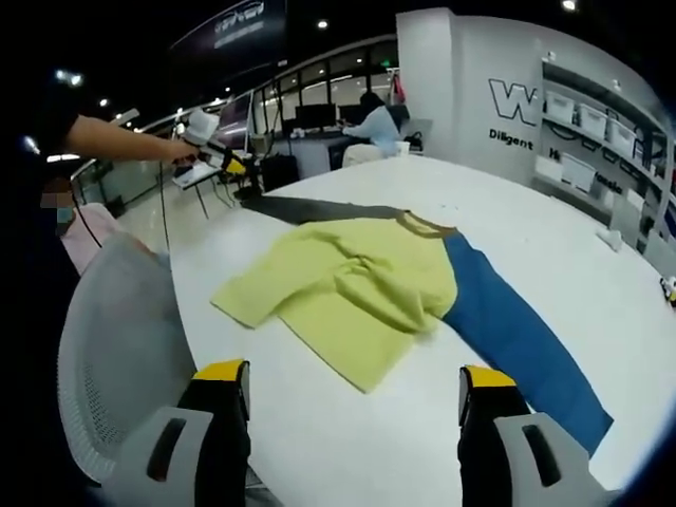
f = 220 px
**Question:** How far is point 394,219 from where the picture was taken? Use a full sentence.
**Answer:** Point 394,219 lies at roughly 0.458 metres from the camera.

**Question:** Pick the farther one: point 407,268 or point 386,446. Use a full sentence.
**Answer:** Checking point 407,268 against point 386,446, the farther from the camera turns out to be point 407,268.

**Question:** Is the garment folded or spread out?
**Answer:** Spread out, with some wrinkles

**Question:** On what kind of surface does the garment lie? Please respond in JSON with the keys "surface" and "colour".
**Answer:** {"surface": "table", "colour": "white"}

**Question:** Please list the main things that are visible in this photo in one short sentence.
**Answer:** The photo shows a multicoloured long-sleeved top, a table, a grey mesh basket, shelves with white bins, several people and gripper jaws.

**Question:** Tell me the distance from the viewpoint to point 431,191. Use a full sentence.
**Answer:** The camera's distance to point 431,191 comes out to 0.608 metres.

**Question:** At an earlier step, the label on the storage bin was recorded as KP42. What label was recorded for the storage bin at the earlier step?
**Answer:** KP42

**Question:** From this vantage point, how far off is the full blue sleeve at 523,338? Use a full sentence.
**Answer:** Seen from the camera, the full blue sleeve at 523,338 lies at a depth of 0.211 metres.

